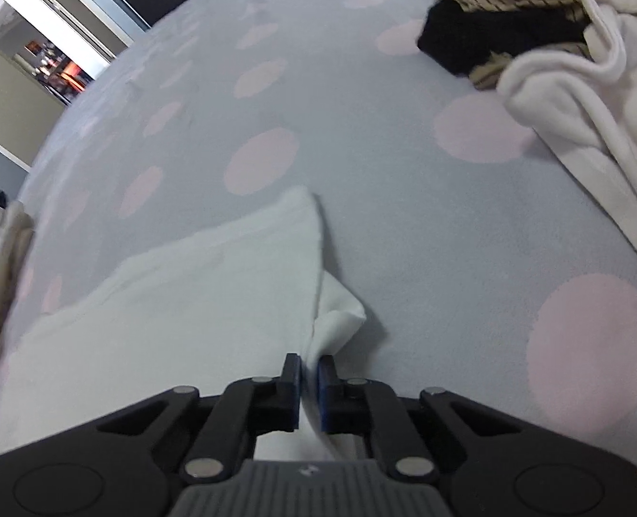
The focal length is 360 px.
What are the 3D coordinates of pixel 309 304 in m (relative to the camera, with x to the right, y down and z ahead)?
(-0.004, 0.023, 0.177)

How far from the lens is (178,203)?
0.313m

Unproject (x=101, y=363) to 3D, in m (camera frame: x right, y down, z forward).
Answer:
(-0.181, 0.086, 0.251)

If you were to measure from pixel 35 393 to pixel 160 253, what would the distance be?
24.3 cm

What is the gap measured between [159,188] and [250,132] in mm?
116

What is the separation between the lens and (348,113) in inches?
10.45

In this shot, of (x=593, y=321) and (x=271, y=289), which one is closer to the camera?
(x=593, y=321)

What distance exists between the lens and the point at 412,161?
0.709 ft

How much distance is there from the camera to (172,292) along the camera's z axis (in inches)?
9.71

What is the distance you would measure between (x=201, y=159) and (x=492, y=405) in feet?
1.042

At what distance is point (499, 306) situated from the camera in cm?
15.4

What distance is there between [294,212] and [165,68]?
577 mm

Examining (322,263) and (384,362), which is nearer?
(384,362)

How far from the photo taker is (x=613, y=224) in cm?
14.0

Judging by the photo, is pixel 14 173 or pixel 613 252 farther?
pixel 14 173

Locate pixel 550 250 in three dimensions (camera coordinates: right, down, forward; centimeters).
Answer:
(11.6, -0.6, 15.3)

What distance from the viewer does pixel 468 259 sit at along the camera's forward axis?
171 mm

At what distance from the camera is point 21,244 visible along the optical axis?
0.510 meters

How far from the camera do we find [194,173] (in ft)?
1.065

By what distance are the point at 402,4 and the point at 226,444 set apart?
17.29 inches

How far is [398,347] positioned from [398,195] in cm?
9.1

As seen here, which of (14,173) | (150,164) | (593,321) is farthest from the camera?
(14,173)

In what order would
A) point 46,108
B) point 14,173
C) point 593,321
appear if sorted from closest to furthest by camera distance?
point 593,321 < point 14,173 < point 46,108
